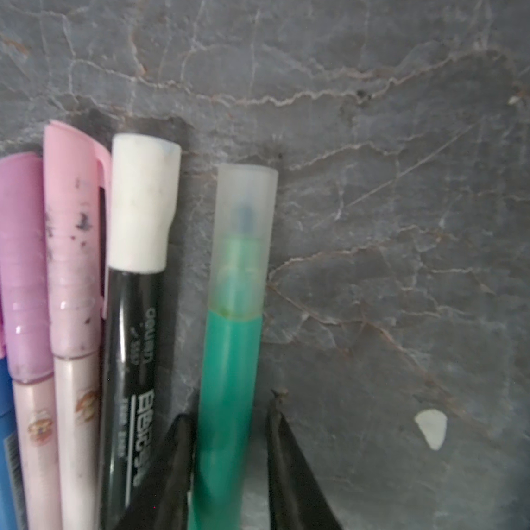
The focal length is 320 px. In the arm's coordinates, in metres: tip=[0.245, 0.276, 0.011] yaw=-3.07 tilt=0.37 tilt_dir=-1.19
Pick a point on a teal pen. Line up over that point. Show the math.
Teal pen: at (228, 362)
Going straight down, the gripper lands at: (223, 433)
Offset right in the image ≈ 0.003 m
Offset up in the image ≈ 0.026 m
Image right, in the arm's axes = (cos(yaw), sin(yaw)) = (cos(-3.07), sin(-3.07)) = (-0.997, -0.072)
Image up, in the arm's axes = (-sin(yaw), cos(yaw)) = (0.072, -0.997)
Move = offset right × image right + offset up × image up = 0.003 × (-0.997, -0.072) + 0.026 × (0.072, -0.997) = (-0.001, -0.026) m
New position = tip + move = (0.245, 0.276) + (-0.001, -0.026) = (0.244, 0.250) m
Distance to move = √((-0.001)² + (-0.026)²) = 0.026 m
Lined up before moving (within 0.02 m)? 0.026 ≥ 0.02, so no
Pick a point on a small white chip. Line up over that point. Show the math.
Small white chip: at (431, 429)
Going straight down, the gripper lands at: (223, 433)
Offset right in the image ≈ 0.061 m
Offset up in the image ≈ 0.002 m
Image right, in the arm's axes = (cos(yaw), sin(yaw)) = (cos(-3.07), sin(-3.07)) = (-0.997, -0.072)
Image up, in the arm's axes = (-sin(yaw), cos(yaw)) = (0.072, -0.997)
Move = offset right × image right + offset up × image up = 0.061 × (-0.997, -0.072) + 0.002 × (0.072, -0.997) = (-0.061, -0.006) m
New position = tip + move = (0.245, 0.276) + (-0.061, -0.006) = (0.184, 0.270) m
Distance to move = √((-0.061)² + (-0.006)²) = 0.061 m
Lined up before moving (within 0.02 m)? 0.061 ≥ 0.02, so no
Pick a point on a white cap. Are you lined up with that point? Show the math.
White cap: at (144, 203)
Going straight down, the gripper lands at: (223, 433)
Offset right in the image ≈ -0.017 m
Offset up in the image ≈ 0.064 m
Image right, in the arm's axes = (cos(yaw), sin(yaw)) = (cos(-3.07), sin(-3.07)) = (-0.997, -0.072)
Image up, in the arm's axes = (-sin(yaw), cos(yaw)) = (0.072, -0.997)
Move = offset right × image right + offset up × image up = -0.017 × (-0.997, -0.072) + 0.064 × (0.072, -0.997) = (0.022, -0.063) m
New position = tip + move = (0.245, 0.276) + (0.022, -0.063) = (0.267, 0.213) m
Distance to move = √(0.022² + (-0.063)²) = 0.067 m
Lined up (within 0.02 m)? 0.067 ≥ 0.02, so no
